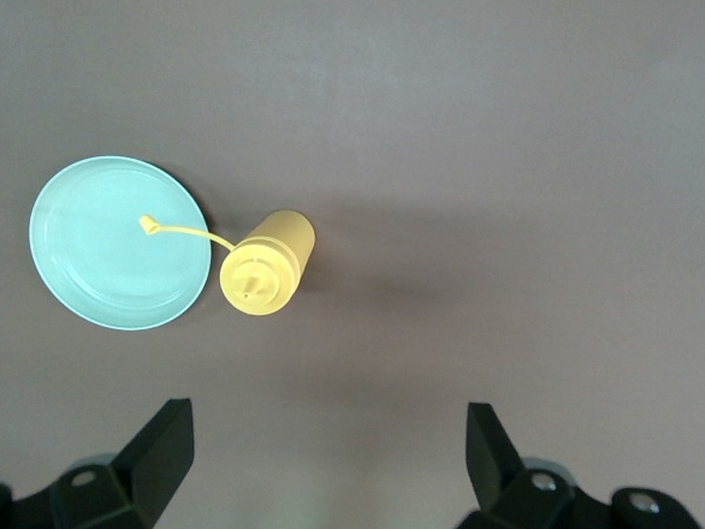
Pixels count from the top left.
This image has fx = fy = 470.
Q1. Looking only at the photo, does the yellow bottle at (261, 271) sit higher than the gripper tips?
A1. Yes.

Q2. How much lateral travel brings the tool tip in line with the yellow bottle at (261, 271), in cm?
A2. Left by 7.0 centimeters.

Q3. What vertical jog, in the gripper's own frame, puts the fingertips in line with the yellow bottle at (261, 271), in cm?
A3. Up by 1.3 centimeters.

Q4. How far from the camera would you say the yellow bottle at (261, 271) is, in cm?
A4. Approx. 37.1 centimeters.

